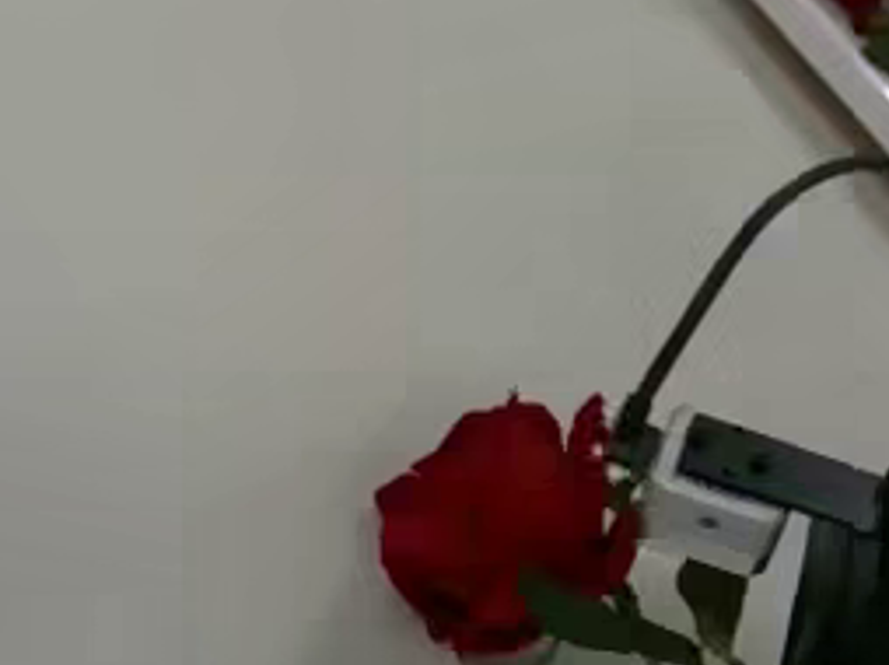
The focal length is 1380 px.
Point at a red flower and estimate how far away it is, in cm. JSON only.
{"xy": [460, 537], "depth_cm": 43.1}
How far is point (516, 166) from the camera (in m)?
0.604
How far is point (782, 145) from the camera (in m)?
0.739
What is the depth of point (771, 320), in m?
0.644
